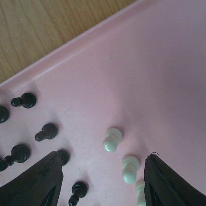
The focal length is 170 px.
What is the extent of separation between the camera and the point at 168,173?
69mm

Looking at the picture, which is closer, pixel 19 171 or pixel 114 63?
pixel 114 63

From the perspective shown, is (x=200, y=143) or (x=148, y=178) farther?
(x=200, y=143)

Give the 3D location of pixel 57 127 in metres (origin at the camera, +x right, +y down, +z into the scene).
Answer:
(-0.045, 0.024, 0.167)

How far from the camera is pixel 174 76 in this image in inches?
5.49

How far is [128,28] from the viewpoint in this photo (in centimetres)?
14.2

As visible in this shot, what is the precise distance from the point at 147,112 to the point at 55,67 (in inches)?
3.73

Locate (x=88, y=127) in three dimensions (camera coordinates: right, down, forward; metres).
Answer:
(-0.014, 0.023, 0.160)

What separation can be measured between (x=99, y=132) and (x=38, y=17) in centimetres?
12.6

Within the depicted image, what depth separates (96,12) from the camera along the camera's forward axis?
0.150 meters

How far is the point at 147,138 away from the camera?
149 mm

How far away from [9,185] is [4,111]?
0.432 feet

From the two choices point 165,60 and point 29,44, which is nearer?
point 165,60

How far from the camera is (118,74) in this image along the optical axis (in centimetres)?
14.9

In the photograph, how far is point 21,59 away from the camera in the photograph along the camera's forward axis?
170mm

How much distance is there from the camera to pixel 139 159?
0.153m

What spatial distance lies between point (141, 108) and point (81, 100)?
0.056 m
